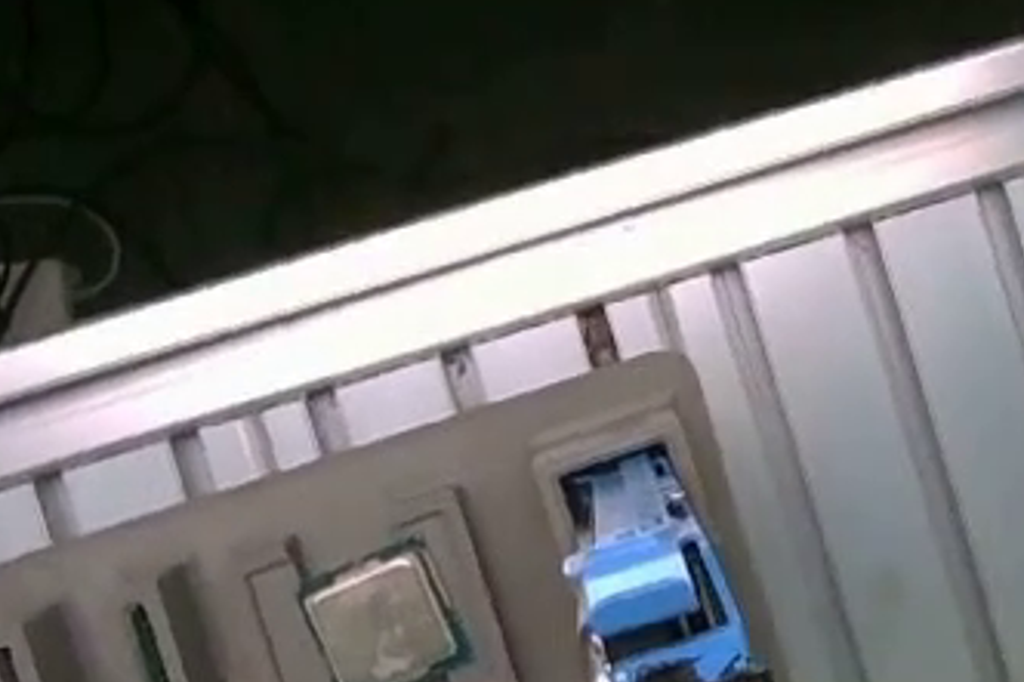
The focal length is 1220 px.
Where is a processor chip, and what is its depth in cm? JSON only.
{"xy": [384, 621], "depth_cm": 32.3}
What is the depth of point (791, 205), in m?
0.348
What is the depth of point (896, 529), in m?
0.347
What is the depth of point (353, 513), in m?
0.333
